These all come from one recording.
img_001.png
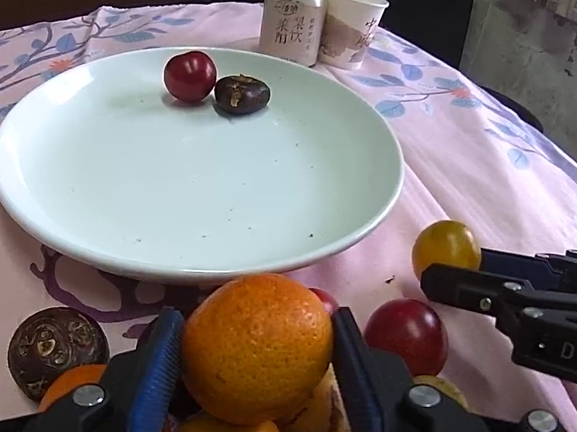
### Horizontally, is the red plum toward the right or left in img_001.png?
left

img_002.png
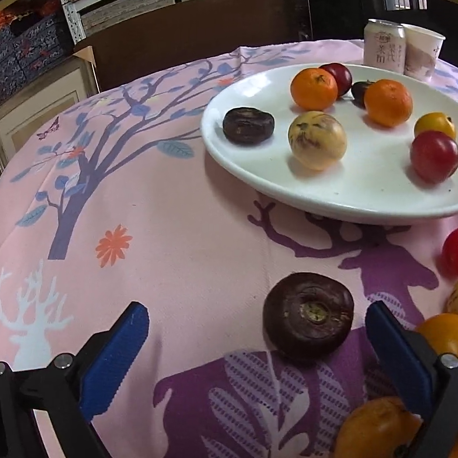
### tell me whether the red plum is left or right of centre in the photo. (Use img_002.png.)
right

